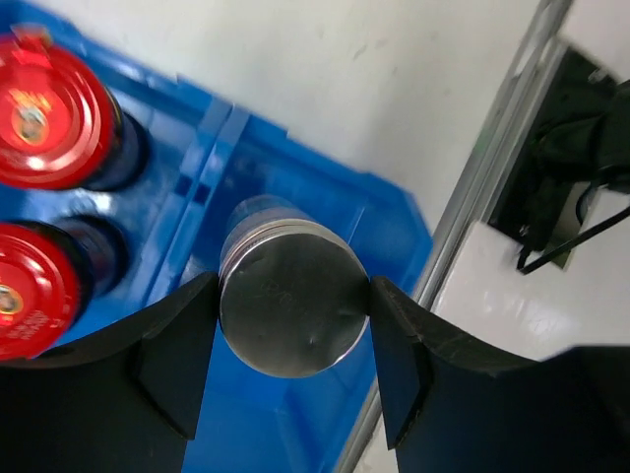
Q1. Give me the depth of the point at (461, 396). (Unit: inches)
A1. 2.3 in

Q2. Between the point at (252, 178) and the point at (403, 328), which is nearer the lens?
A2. the point at (403, 328)

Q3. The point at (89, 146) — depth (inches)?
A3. 6.9 in

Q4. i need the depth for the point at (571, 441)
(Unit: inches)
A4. 1.5 in

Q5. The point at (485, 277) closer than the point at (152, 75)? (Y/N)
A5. N

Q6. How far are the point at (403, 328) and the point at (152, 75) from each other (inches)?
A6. 9.6 in

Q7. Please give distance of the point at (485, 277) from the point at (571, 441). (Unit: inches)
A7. 15.2 in

